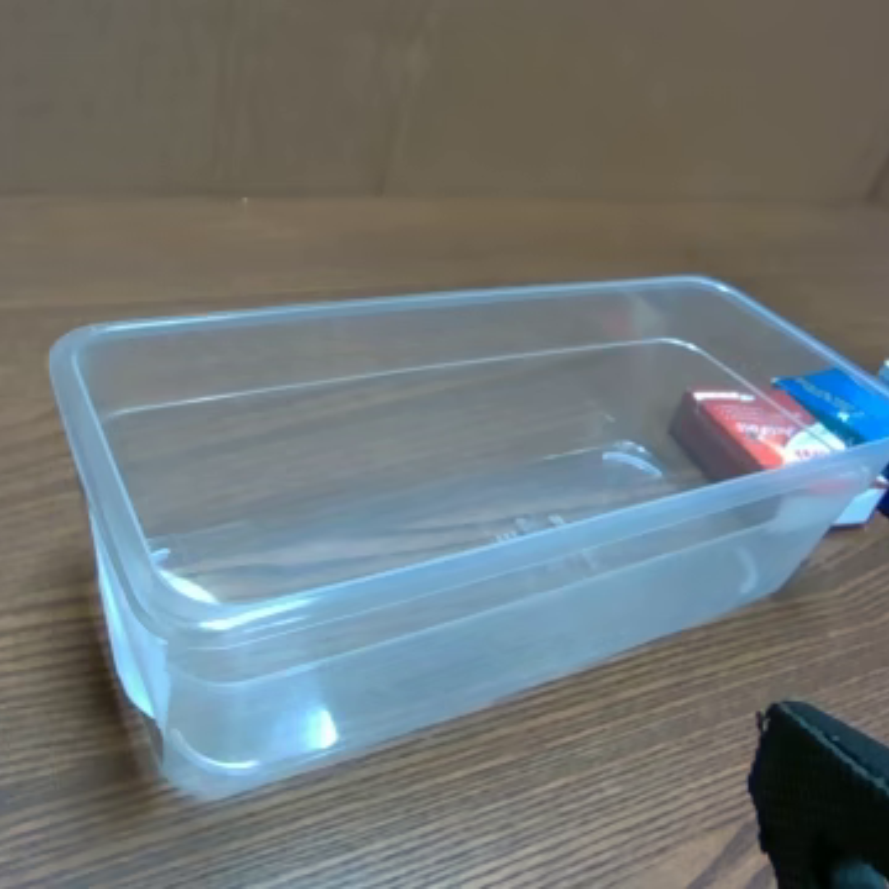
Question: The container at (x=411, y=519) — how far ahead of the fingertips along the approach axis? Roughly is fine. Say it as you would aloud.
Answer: Ten inches.

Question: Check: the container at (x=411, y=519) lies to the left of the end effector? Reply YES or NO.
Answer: NO.

